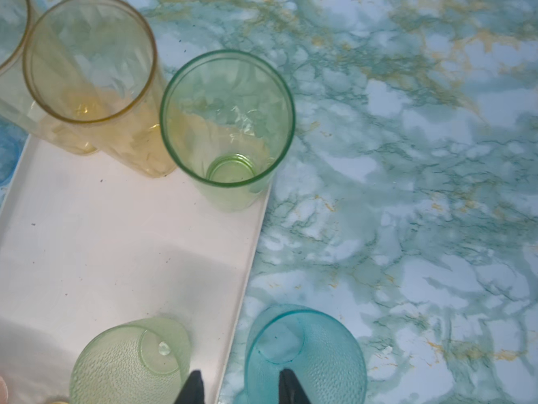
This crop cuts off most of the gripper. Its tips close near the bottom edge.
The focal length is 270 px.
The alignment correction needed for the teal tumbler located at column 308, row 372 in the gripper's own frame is 4.8 cm to the right and 7.0 cm down.
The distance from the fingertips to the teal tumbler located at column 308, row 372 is 10.3 cm.
